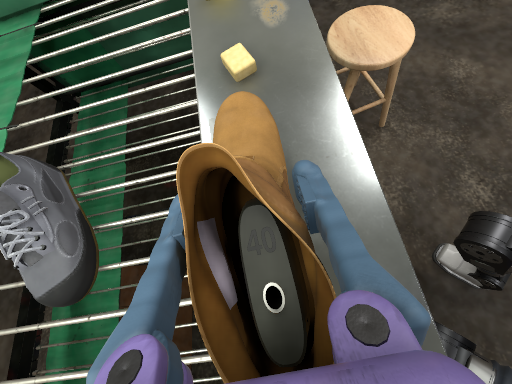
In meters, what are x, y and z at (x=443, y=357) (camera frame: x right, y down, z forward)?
(0.031, 0.028, 0.034)

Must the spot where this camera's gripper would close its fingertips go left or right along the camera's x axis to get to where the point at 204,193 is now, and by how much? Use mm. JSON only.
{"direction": "left", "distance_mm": 26}

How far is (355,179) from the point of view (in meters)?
0.285

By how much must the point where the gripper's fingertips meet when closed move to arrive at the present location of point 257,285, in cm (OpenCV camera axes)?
(0.7, 4.8, -2.4)

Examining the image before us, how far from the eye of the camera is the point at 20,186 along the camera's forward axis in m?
0.309

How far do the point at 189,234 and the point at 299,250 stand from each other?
0.284ft

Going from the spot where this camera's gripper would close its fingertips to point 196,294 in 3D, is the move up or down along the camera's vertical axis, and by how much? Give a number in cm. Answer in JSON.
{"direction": "down", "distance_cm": 4.3}

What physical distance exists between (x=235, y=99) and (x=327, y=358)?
23.5 cm

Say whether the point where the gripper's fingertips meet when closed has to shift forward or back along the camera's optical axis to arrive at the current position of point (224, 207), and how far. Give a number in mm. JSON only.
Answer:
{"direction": "forward", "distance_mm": 32}

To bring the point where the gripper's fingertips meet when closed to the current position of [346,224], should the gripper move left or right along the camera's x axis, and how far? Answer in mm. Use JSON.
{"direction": "right", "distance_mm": 42}

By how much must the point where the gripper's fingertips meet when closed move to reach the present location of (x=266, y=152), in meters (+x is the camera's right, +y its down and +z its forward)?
(0.015, -0.037, 0.040)

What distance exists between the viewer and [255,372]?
0.096m

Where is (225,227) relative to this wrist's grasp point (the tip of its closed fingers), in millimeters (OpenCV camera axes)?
(-18, 25, 26)

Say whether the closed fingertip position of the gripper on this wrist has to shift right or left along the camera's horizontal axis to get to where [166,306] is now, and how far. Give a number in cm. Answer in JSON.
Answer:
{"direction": "left", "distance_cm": 2.9}

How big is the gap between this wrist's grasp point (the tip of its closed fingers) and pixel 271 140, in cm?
8.1

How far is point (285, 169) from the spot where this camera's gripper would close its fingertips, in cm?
6.5

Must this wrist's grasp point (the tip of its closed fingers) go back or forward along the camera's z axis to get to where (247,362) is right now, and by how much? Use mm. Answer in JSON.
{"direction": "back", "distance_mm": 40}

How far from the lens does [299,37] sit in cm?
37.8

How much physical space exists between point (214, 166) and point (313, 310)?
115 millimetres

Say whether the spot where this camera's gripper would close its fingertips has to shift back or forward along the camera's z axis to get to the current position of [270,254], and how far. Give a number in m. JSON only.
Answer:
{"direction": "back", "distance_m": 0.021}
